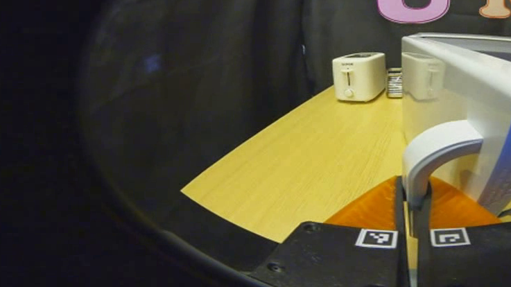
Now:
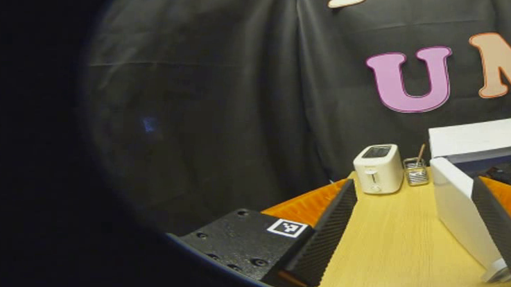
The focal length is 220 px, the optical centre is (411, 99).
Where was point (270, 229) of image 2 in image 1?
on the gripper
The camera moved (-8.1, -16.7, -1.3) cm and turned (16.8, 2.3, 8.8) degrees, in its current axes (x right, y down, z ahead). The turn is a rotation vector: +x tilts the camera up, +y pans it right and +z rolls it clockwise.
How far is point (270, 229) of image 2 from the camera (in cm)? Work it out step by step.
In image 1: it moves with the camera, so can't triangulate
Depth ≈ 6.2 cm
